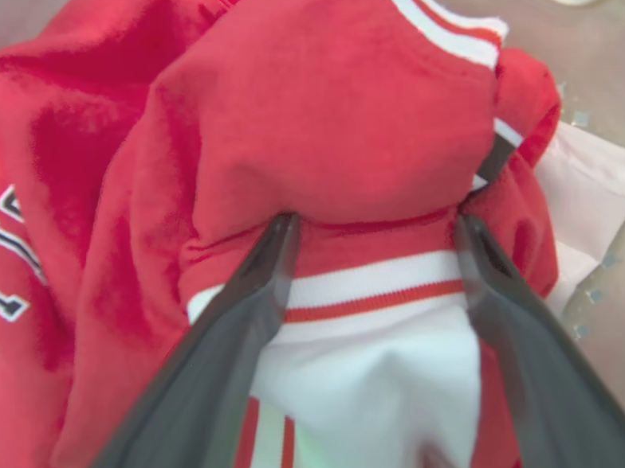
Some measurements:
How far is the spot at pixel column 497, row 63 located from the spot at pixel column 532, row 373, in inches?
They're about 3 inches apart.

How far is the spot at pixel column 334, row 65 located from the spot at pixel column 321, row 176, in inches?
They're about 1 inch apart.

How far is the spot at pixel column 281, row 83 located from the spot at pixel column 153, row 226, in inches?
They're about 2 inches apart.

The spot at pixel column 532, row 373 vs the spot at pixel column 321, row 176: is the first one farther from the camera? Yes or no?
No.

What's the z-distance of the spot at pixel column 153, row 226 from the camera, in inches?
About 4 inches from the camera.

